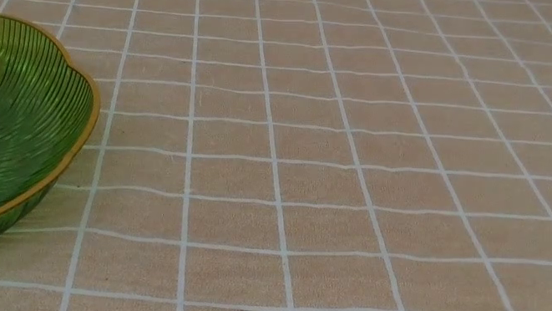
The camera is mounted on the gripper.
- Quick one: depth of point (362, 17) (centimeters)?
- 62.5 centimeters.
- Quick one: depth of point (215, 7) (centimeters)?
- 60.0 centimeters.
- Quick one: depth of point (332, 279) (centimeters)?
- 35.2 centimeters.
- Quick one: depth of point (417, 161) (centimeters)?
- 45.0 centimeters.
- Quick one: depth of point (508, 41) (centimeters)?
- 61.9 centimeters.
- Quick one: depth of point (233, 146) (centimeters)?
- 43.7 centimeters.
